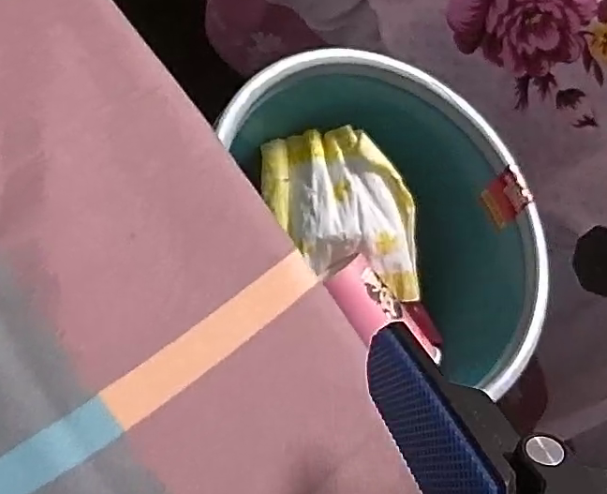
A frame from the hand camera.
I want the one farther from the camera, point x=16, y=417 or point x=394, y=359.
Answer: Point x=16, y=417
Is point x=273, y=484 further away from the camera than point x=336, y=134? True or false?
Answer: False
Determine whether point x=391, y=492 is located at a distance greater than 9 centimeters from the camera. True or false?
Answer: True
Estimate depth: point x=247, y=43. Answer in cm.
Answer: About 63 centimeters
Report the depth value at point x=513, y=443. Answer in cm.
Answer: About 9 centimeters
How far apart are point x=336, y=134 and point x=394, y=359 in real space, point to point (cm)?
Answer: About 31 centimeters
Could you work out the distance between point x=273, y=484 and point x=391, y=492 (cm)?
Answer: About 5 centimeters
